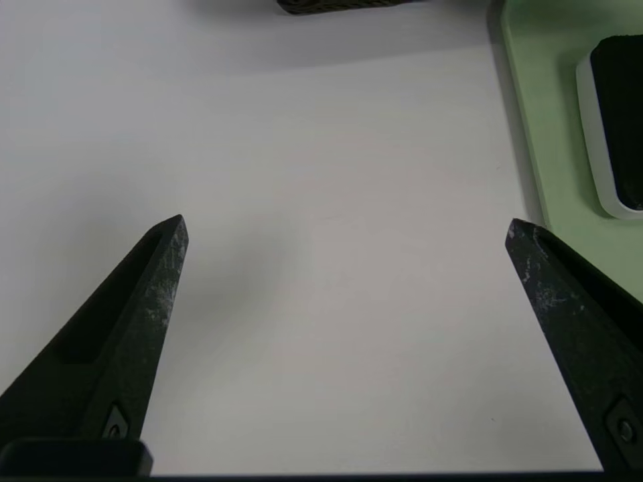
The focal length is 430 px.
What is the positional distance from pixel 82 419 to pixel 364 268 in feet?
0.83

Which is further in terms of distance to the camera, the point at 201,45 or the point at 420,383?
the point at 201,45

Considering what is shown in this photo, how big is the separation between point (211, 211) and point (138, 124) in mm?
99

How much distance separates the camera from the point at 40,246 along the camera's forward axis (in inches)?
12.90

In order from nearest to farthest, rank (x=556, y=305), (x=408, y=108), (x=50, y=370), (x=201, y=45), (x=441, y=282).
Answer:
(x=50, y=370) < (x=556, y=305) < (x=441, y=282) < (x=408, y=108) < (x=201, y=45)

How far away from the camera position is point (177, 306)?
310mm

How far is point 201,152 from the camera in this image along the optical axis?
33.7 cm

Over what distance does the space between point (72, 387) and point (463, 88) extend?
0.34m

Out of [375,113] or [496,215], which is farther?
[375,113]

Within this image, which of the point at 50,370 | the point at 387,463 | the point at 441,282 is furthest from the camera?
the point at 441,282

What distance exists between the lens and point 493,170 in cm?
31.9

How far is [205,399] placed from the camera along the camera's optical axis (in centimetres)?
29.3

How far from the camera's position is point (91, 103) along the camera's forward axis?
35.5 centimetres

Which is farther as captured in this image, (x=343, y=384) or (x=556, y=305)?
(x=343, y=384)

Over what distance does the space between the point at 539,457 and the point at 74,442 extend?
295 mm

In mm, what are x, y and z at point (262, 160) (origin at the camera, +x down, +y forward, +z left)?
(-62, 333, 46)

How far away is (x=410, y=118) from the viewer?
0.33 m

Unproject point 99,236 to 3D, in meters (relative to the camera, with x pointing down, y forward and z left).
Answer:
(-0.003, 0.326, 0.170)

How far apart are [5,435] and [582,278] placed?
113 millimetres

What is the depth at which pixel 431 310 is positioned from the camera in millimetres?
298

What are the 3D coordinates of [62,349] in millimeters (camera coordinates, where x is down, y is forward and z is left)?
(19, 76, 46)

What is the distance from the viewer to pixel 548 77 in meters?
0.33

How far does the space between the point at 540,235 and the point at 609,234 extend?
23.9 centimetres
